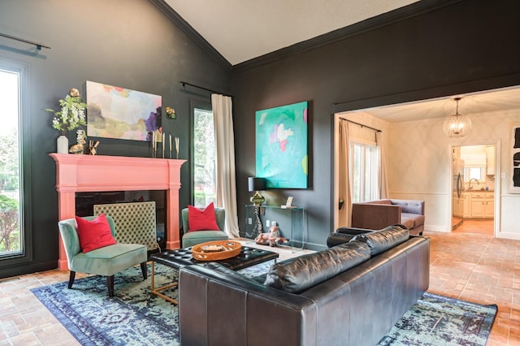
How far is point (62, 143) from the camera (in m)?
4.090
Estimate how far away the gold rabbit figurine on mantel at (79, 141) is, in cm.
425.8
